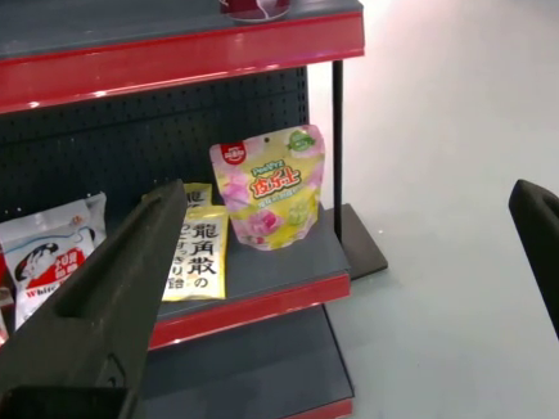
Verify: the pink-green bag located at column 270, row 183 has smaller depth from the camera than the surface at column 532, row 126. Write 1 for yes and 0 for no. 1
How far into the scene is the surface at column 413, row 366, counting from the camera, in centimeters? 109.2
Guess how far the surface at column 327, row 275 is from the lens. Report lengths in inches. 27.4
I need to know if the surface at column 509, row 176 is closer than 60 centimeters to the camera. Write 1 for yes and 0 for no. 0
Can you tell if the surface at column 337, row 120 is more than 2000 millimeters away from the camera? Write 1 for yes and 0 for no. 0
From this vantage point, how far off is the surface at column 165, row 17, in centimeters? 39.4
